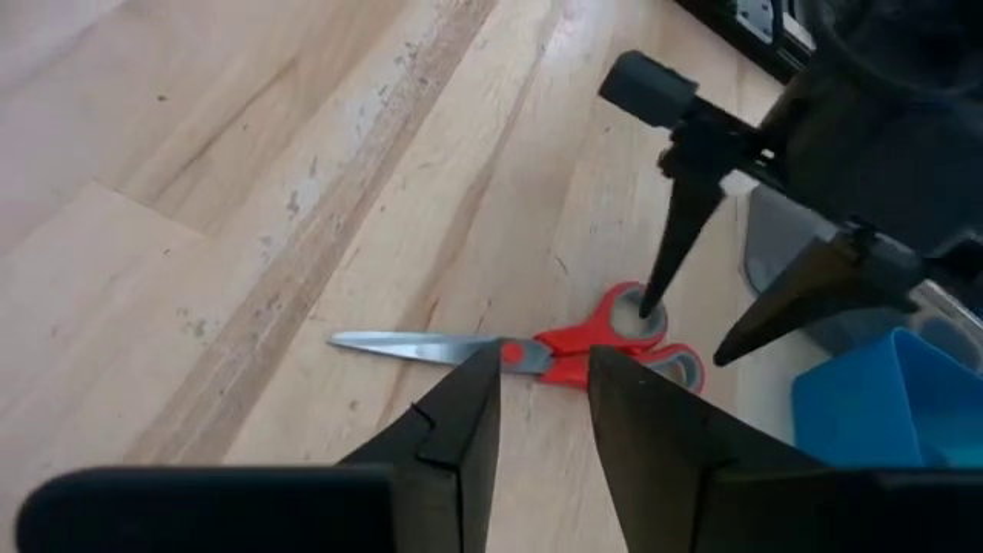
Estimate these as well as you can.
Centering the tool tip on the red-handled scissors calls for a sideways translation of 1.5 cm to the right.
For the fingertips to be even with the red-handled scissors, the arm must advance 11.7 cm.
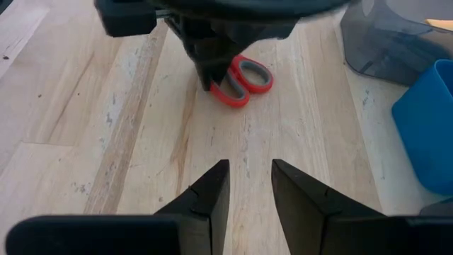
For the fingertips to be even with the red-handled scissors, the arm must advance 16.0 cm.
